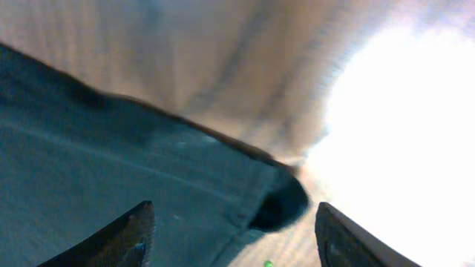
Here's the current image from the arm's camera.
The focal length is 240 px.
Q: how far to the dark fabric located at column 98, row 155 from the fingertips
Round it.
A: about 4 in
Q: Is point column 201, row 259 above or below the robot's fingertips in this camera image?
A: below
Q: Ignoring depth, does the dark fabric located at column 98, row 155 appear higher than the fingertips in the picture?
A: yes
